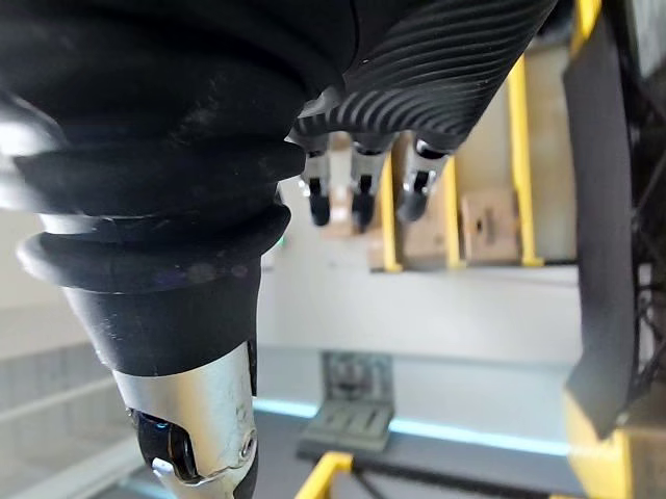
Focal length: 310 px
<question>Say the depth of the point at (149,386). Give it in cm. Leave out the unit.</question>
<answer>7.4</answer>
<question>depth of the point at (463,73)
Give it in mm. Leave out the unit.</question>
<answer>74</answer>
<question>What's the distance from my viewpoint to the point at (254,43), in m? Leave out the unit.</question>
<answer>0.047</answer>
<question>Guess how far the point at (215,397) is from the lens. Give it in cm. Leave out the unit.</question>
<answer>8.1</answer>
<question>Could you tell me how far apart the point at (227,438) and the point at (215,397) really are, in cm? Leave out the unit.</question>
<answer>1.4</answer>
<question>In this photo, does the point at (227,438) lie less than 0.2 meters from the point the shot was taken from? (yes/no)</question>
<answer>Yes</answer>
